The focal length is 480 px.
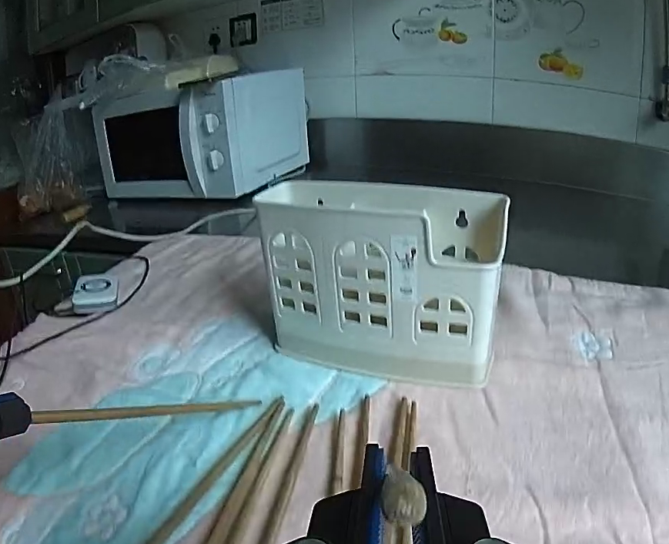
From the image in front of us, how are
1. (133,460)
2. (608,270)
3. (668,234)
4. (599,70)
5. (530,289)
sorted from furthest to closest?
1. (599,70)
2. (668,234)
3. (608,270)
4. (530,289)
5. (133,460)

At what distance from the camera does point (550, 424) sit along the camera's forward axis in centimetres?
31.2

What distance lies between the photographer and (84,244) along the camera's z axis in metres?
0.921

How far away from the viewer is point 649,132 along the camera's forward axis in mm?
845

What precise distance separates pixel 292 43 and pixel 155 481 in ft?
3.604

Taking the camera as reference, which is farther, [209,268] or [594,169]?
[594,169]

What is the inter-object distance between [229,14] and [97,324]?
99.4 cm

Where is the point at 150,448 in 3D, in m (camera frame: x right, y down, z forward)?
(-0.145, 0.130, 0.327)

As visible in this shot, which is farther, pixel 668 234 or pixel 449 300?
pixel 668 234

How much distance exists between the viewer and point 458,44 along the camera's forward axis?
962 mm

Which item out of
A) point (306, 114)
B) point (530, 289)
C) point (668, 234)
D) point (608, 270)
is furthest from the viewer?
point (306, 114)

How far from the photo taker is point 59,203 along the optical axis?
1144 millimetres

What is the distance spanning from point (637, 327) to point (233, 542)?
1.381 ft

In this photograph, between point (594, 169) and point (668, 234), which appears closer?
point (668, 234)

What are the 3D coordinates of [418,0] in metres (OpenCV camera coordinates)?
(0.170, -0.632, 0.952)

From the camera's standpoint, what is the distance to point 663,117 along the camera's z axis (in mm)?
789

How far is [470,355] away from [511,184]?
0.721m

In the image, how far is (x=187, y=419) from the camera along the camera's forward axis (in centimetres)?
35.6

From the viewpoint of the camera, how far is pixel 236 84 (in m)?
0.861

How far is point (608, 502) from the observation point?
237mm

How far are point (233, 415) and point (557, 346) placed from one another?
29.3cm

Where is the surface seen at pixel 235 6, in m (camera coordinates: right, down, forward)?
(-0.282, -0.726, 1.128)

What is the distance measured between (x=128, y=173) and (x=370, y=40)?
2.122 ft
